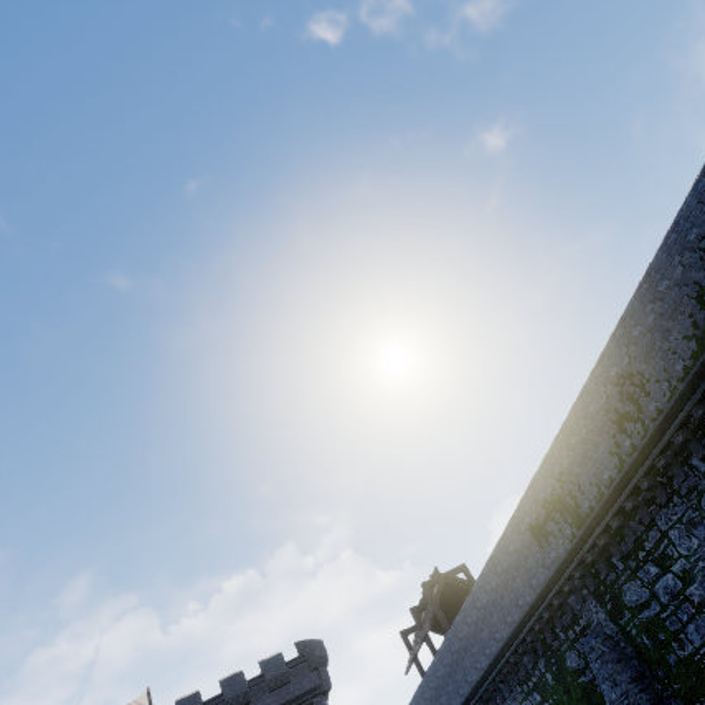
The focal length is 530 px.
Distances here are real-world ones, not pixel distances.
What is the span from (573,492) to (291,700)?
26500 mm

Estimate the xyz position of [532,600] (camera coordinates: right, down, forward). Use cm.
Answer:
(705, 949, 1994)

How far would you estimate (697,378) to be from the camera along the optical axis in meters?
12.5

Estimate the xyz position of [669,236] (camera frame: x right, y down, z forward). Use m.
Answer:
(8.13, -2.96, 12.47)

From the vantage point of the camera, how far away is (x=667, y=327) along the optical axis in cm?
1294

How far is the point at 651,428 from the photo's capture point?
13914 mm

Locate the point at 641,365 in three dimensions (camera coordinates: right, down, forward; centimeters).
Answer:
(812, 35, 1386)

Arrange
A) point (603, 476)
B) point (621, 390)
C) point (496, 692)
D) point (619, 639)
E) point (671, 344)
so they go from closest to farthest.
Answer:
point (671, 344), point (621, 390), point (603, 476), point (619, 639), point (496, 692)

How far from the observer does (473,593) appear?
78.1 ft

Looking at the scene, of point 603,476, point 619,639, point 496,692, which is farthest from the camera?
point 496,692

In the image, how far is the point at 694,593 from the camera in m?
14.1

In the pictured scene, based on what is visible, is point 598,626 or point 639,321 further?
point 598,626

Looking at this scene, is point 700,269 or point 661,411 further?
point 661,411

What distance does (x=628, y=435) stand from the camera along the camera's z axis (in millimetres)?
14661

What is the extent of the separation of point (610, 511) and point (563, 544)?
8.81 ft

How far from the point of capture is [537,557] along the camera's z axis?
760 inches

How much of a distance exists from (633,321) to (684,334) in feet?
4.96

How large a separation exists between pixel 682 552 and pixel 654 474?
2.24 m

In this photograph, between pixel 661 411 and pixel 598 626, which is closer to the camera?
pixel 661 411

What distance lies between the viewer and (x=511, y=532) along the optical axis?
67.3 feet

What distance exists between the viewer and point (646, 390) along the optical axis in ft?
45.4

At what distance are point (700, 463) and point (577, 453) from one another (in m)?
3.92

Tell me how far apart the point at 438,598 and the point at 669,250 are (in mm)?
23828
